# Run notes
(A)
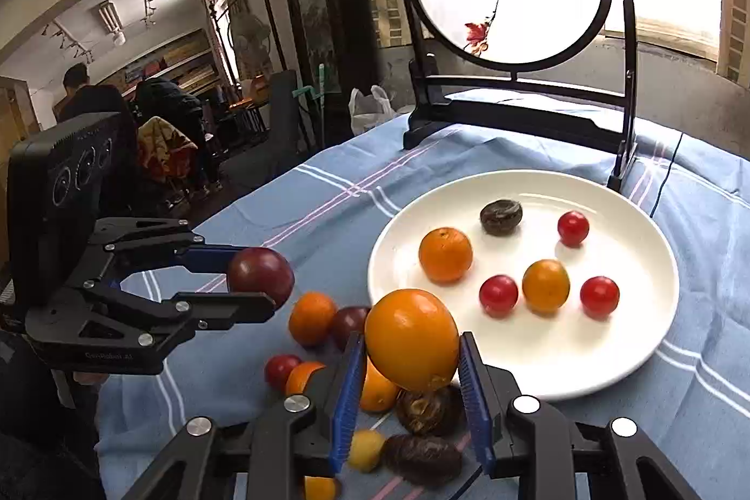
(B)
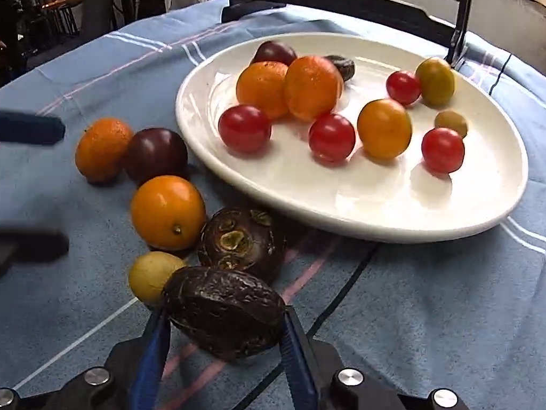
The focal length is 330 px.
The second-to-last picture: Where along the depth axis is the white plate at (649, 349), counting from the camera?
16.1 cm

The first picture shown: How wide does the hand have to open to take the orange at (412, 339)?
3.3 cm

